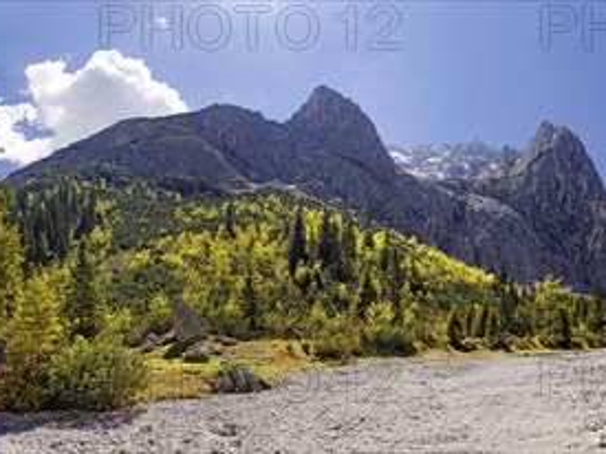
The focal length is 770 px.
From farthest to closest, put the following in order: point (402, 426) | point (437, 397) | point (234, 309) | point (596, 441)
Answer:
1. point (234, 309)
2. point (437, 397)
3. point (402, 426)
4. point (596, 441)

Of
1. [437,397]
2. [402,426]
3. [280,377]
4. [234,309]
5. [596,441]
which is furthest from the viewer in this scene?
[234,309]

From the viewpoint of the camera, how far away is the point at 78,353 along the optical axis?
2936cm

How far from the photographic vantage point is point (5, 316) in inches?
1404

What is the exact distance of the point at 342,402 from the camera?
31.3 m

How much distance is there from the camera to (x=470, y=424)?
974 inches

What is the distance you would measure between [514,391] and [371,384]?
7.87 metres

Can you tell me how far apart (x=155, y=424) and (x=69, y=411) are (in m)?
4.08

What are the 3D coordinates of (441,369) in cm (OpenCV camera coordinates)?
(901, 922, 4998)

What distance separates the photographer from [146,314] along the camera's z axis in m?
77.3

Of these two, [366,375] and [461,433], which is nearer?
[461,433]

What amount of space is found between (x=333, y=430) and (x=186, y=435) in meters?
4.66

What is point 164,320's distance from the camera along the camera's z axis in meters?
72.2

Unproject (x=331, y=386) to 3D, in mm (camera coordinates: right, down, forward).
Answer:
(1421, 7861, 38012)

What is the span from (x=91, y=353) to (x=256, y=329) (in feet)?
147

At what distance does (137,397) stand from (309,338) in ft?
129

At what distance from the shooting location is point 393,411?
28464 mm

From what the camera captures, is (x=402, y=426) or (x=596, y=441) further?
(x=402, y=426)

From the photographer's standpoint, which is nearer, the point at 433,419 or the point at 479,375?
the point at 433,419

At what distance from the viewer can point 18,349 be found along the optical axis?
2892 cm

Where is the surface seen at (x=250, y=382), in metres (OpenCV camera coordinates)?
(-2.48, 7.34, 36.54)

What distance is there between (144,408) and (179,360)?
24186 mm

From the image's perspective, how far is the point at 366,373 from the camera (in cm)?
4579
